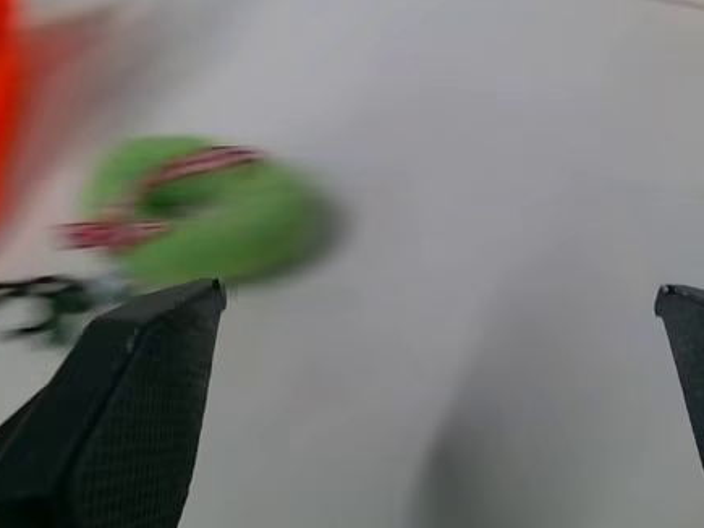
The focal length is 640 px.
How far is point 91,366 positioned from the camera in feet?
0.226

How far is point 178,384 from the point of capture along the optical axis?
0.266ft

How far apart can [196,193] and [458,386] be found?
0.095m

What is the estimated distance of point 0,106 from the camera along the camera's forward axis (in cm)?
25.2

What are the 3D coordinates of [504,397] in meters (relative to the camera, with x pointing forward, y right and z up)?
(0.144, 0.035, -0.030)

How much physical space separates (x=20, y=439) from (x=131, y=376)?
1.2cm

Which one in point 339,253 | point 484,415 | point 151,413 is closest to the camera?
point 151,413

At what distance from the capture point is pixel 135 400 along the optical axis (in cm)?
6.9

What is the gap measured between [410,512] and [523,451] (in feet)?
0.090

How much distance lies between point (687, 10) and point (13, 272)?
0.867 ft

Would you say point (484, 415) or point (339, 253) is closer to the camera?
point (484, 415)

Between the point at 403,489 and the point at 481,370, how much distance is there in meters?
0.034

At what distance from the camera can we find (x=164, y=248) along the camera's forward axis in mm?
176

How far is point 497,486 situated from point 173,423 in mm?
78

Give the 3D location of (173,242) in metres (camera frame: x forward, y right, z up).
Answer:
(0.176, -0.048, 0.006)

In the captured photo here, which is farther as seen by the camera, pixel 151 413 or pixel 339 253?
pixel 339 253

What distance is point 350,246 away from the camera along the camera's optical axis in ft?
0.603

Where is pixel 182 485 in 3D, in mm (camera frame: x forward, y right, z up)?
(81, -21, -28)

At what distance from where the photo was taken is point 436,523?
12.8 cm

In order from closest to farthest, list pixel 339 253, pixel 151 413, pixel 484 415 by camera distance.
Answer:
pixel 151 413
pixel 484 415
pixel 339 253

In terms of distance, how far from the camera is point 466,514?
129 mm

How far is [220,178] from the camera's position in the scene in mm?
189
